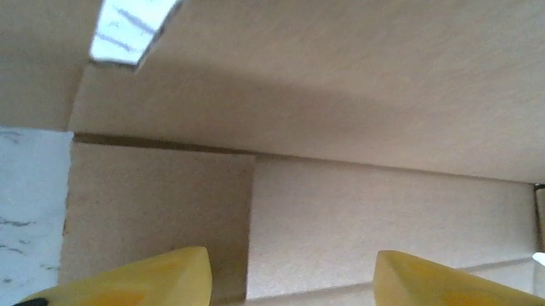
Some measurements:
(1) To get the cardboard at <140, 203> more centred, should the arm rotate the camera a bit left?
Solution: Yes
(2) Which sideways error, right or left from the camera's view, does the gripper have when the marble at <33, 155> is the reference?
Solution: Right
